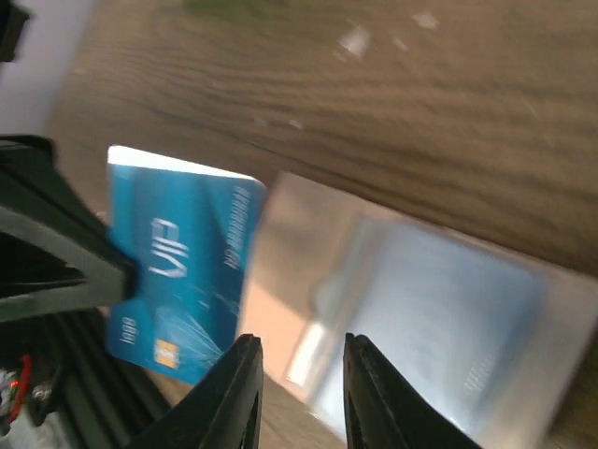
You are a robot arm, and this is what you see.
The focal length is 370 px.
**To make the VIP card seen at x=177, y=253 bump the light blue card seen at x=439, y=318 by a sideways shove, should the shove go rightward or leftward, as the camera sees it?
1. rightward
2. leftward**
1. rightward

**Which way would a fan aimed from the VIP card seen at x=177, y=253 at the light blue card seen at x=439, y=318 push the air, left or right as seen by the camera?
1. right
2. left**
1. right

